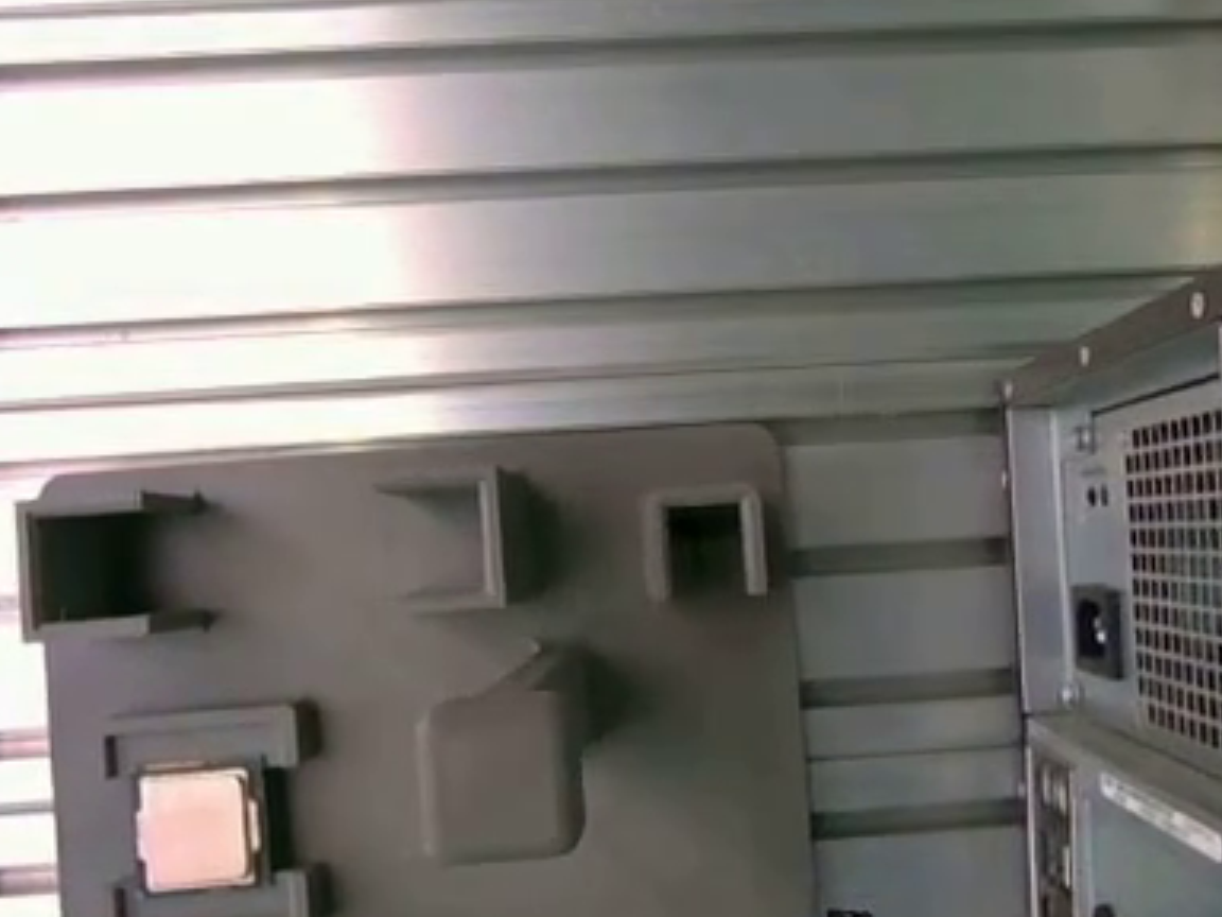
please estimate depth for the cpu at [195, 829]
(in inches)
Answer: 13.8 inches.
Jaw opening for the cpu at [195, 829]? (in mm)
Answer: 34 millimeters.
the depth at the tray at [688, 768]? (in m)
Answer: 0.373 meters.
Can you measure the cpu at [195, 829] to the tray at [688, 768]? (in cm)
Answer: 14.0 centimeters.
